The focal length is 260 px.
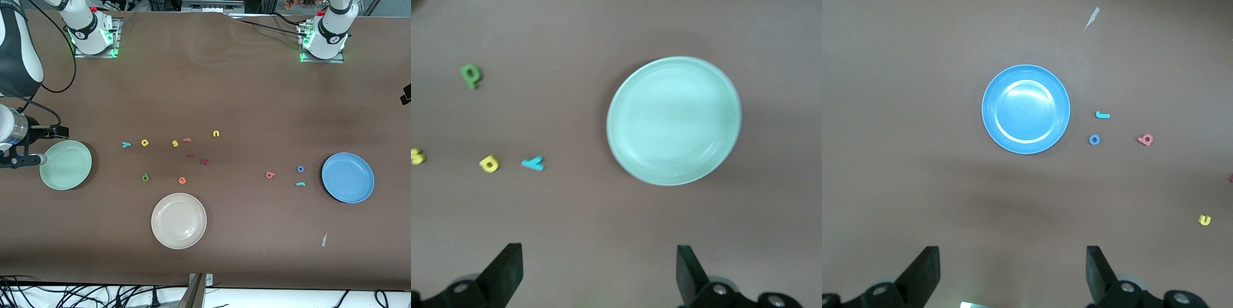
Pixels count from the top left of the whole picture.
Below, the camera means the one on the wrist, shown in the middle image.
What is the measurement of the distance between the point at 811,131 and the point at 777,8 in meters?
0.198

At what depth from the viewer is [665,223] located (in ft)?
1.597

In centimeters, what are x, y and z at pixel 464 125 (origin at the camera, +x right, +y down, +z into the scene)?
(-24.3, -4.7, 41.9)

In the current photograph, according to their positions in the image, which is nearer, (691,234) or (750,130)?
(750,130)

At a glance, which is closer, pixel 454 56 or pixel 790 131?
pixel 454 56

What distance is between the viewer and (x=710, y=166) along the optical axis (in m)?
0.420

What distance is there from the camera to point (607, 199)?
46.9 centimetres

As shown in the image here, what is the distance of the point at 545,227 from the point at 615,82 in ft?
0.974

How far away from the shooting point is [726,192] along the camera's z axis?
0.461 m

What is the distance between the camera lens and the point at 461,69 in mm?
380

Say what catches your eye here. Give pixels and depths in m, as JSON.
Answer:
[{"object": "green plate", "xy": [673, 121], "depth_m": 0.411}]

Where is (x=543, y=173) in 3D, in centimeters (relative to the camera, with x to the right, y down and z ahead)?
(-12.5, 3.4, 45.1)

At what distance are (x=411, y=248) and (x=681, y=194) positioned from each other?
0.533 m

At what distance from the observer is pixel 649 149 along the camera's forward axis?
427mm

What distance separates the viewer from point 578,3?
0.354m

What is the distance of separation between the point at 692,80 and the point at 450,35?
0.352 metres

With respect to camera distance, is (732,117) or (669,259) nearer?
(732,117)

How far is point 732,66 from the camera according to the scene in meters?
0.383
